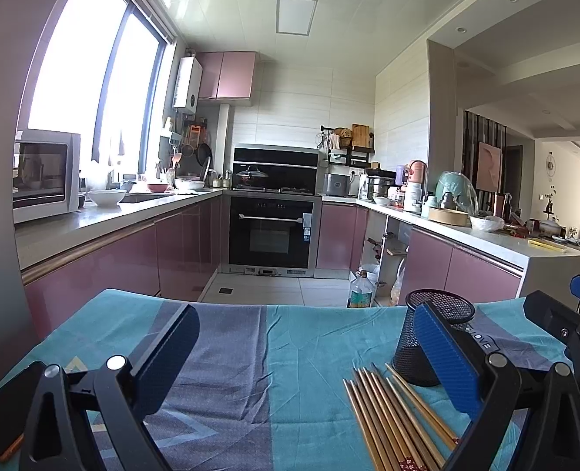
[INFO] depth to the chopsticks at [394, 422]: 0.19 metres
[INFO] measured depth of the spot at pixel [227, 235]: 2.38 metres
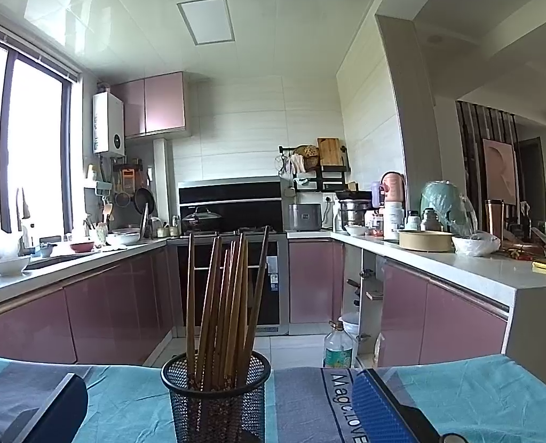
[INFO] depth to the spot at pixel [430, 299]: 0.89 metres
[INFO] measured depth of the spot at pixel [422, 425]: 0.07 metres
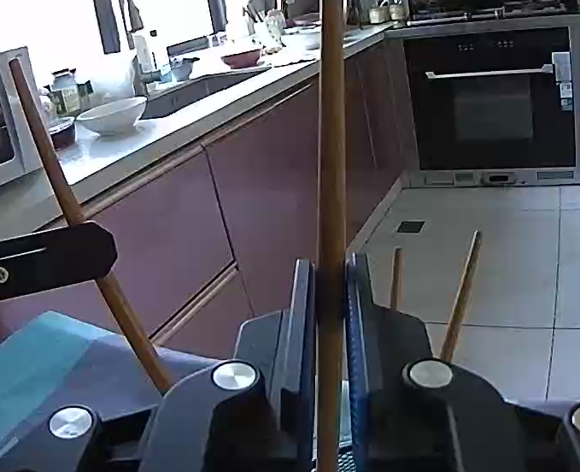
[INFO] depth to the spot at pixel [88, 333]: 0.55 metres
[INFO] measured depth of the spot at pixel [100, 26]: 1.65 metres
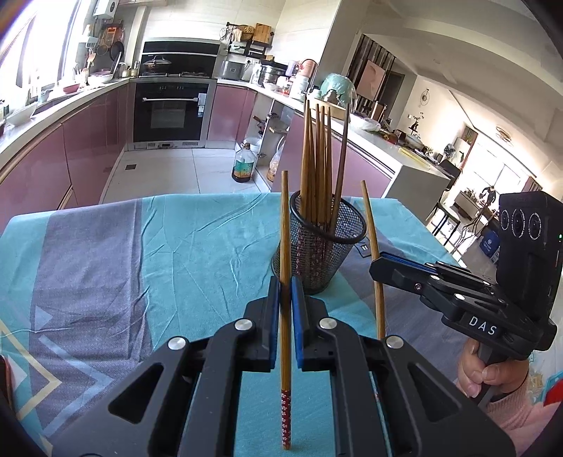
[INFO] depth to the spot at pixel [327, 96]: 1.18 metres
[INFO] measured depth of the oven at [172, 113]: 1.71 metres
